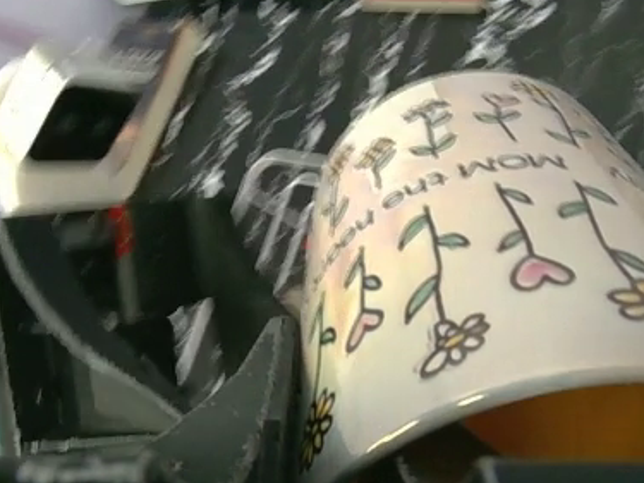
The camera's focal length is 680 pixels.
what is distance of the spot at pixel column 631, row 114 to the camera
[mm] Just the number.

496

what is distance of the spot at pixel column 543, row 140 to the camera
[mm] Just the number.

132

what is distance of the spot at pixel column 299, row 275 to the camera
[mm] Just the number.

608

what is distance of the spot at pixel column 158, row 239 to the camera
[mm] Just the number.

289

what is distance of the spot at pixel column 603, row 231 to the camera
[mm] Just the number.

102

